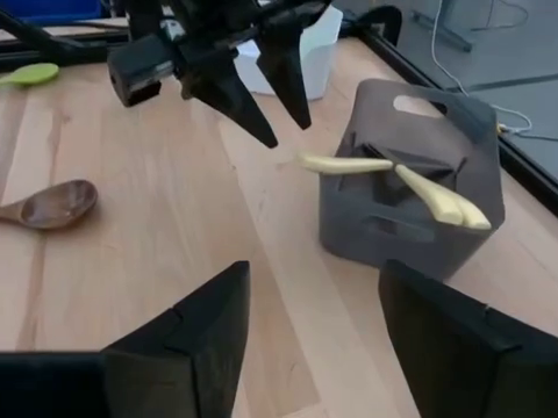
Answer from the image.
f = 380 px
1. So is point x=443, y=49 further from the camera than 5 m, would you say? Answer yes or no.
no
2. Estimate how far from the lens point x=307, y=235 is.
0.36 m
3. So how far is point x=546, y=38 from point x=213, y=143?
3.50 m
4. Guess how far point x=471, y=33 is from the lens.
2.93 m
